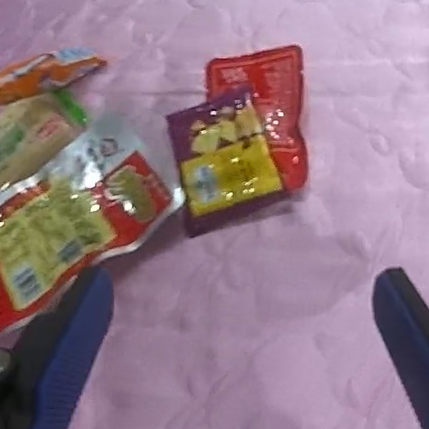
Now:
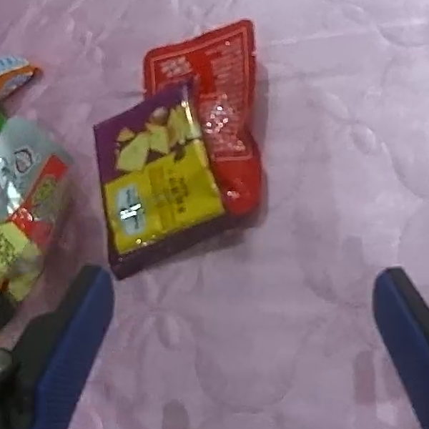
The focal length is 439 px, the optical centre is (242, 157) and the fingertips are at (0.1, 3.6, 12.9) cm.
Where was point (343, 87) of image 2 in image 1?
[364, 104]
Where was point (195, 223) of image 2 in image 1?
[258, 195]
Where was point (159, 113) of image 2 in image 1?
[226, 111]
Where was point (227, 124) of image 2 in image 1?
[280, 124]
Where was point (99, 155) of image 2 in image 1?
[174, 139]
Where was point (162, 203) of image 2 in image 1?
[232, 179]
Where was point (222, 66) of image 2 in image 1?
[275, 78]
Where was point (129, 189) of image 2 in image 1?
[203, 167]
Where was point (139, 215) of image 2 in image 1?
[212, 187]
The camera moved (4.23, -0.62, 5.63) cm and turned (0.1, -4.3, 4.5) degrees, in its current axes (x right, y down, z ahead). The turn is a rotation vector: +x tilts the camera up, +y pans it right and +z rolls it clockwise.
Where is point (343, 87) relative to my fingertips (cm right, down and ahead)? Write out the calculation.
Match in image 1: (364, 104)
Lens distortion: small
Without the rotation = (364, 104) rotated by (-0.1, 4.3, -4.5) degrees = (396, 93)
Parallax in x = 396 - 343 = 53 px
Pixels from centre = 396 - 242 = 154 px
Depth = (focal length × move right - pixels from centre × move ahead) / parallax = (439 × 4.23 - 154 × 5.63) / 53 = (1856.97 - 867.02) / 53 = 989.95 / 53 = 18.7 cm
Right of the camera ≈ 4.4 cm
Down from the camera ≈ -3.1 cm
From the fingertips = (right, down, depth) - fingertips = (4.4, -3.1, 18.7) - (0.1, 3.6, 12.9) = (4.3, -6.7, 5.8) cm
Is that point where the fingertips would close? no
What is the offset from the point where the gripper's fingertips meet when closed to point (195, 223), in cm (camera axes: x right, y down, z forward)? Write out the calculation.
Match in image 1: (258, 195)
Lens distortion: small
Without the rotation = (258, 195) rotated by (-0.1, 4.3, -4.5) degrees = (294, 193)
Parallax in x = 294 - 195 = 99 px
Pixels from centre = 294 - 242 = 52 px
Depth = (focal length × move right - pixels from centre × move ahead) / parallax = (439 × 4.23 - 52 × 5.63) / 99 = (1856.97 - 292.76) / 99 = 1564.21 / 99 = 15.8 cm
Right of the camera = (x - centre x) × depth / focal length = (195 - 242) × 15.8 / 439 = -1.7 cm
Down from the camera = (y - centre y) × depth / focal length = (223 - 157) × 15.8 / 439 = 2.4 cm
From the fingertips = (right, down, depth) - fingertips = (-1.7, 2.4, 15.8) - (0.1, 3.6, 12.9) = (-1.8, -1.2, 2.9) cm
Is that point where the fingertips would close? no
